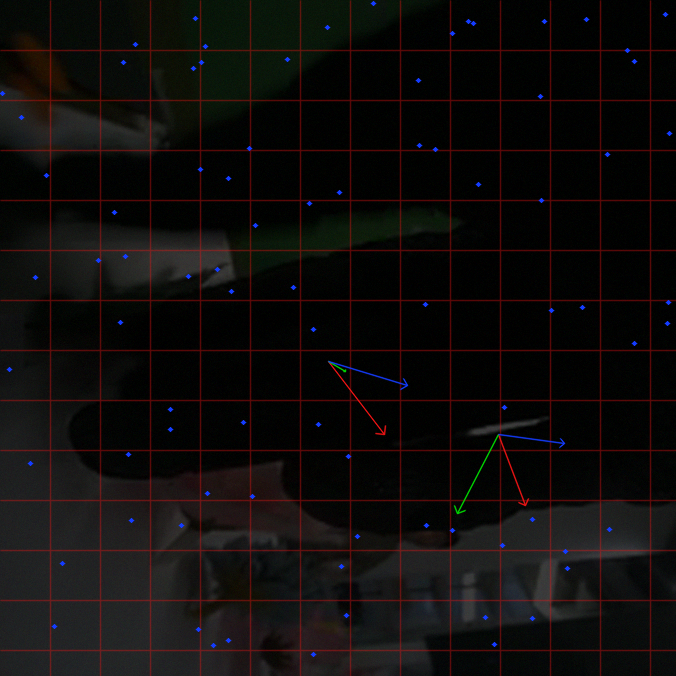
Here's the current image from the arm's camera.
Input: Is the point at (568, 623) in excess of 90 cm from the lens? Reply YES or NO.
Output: NO.
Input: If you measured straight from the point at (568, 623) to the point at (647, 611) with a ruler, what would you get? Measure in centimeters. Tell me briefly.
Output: The distance is about 9.5 cm.
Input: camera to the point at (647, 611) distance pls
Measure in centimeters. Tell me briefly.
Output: 67.1 cm.
